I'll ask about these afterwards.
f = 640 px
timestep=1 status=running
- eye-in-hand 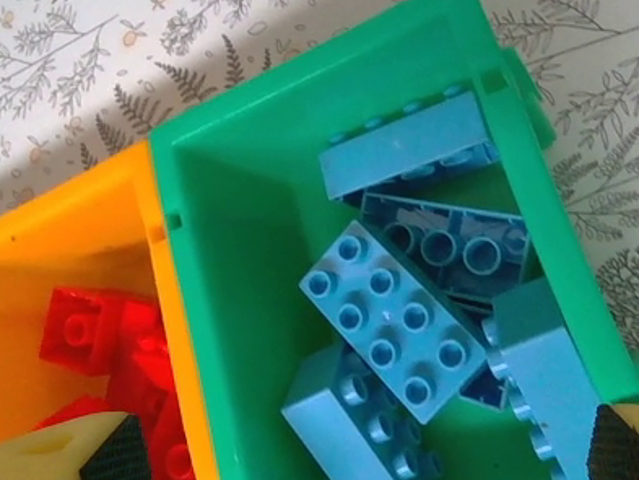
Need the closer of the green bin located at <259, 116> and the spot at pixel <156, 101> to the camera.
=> The green bin located at <259, 116> is closest.
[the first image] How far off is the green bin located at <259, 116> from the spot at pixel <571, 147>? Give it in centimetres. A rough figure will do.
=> Roughly 12 centimeters in a straight line.
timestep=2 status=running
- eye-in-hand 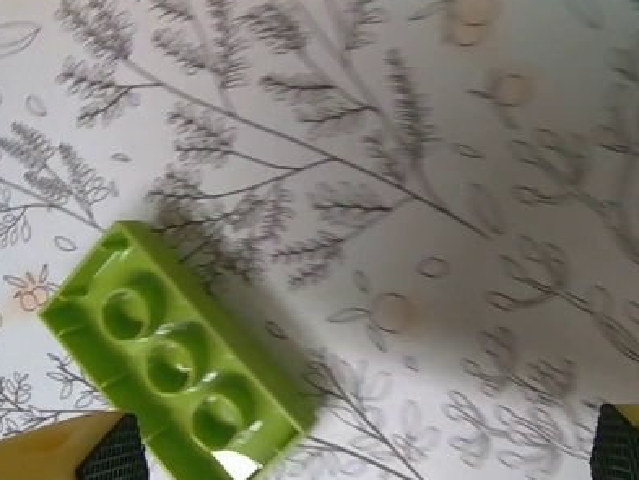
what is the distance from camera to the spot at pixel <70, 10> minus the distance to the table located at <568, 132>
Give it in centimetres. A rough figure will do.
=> About 4 centimeters.
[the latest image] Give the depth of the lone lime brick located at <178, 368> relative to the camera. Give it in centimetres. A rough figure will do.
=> 15 centimeters.
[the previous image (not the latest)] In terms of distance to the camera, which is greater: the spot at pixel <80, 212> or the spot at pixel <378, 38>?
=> The spot at pixel <80, 212>, I'd say.
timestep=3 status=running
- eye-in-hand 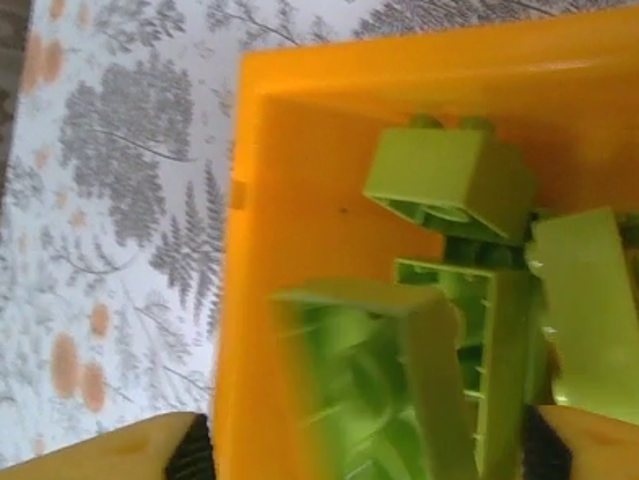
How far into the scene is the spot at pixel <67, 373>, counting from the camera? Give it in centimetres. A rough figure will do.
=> Roughly 41 centimeters from the viewpoint.
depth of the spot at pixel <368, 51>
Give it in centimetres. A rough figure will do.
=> Approximately 13 centimeters.
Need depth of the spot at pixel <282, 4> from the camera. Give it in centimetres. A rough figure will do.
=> I'd say 27 centimeters.
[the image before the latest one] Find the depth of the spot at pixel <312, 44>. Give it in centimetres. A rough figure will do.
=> 14 centimeters from the camera.
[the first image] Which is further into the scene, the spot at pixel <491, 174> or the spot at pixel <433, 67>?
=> The spot at pixel <491, 174> is the more distant one.
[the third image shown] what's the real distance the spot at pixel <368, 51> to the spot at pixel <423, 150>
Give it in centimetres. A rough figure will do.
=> Looks like 4 centimeters.
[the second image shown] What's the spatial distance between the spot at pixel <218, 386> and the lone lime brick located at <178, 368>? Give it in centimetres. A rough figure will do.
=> Around 1 centimeter.
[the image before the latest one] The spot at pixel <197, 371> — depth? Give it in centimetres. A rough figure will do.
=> Somewhere near 15 centimeters.
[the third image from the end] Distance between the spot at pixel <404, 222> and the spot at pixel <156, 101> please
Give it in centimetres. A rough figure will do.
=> ~16 centimeters
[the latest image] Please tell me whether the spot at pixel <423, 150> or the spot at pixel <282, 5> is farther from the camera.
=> The farther one is the spot at pixel <282, 5>.
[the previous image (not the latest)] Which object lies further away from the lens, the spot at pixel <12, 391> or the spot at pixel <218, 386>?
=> That would be the spot at pixel <12, 391>.
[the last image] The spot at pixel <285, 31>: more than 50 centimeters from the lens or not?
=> no
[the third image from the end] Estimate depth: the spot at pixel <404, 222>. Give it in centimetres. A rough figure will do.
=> Close to 23 centimeters.
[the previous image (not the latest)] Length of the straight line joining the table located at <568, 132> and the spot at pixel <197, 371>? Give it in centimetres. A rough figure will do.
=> approx 10 centimeters
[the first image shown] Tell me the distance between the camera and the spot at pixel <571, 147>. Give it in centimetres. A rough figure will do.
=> About 23 centimeters from the camera.
